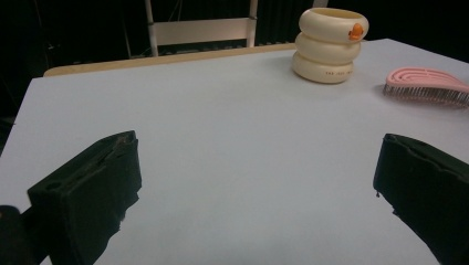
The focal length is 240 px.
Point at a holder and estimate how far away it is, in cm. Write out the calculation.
Position in the image: (331, 44)
Edges: (295, 39), (358, 51)
Size in the image = √((358 - 295)² + (51 - 39)²) = 64 px
Real size ≈ 9.7 cm
Distance from the camera = focal length · real size / size in the image = 240 · 9.7 / 64 = 36.4 cm
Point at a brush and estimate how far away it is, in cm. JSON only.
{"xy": [425, 86], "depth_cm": 34.4}
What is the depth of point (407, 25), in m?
1.091
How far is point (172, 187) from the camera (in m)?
0.207
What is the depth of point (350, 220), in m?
0.190
